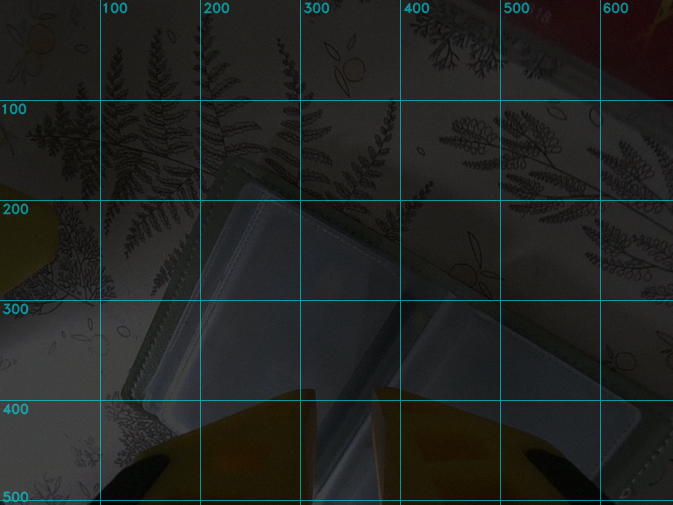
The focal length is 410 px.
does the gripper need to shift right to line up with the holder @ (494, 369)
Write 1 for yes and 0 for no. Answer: 1
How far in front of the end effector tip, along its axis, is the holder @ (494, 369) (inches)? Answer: 1.0
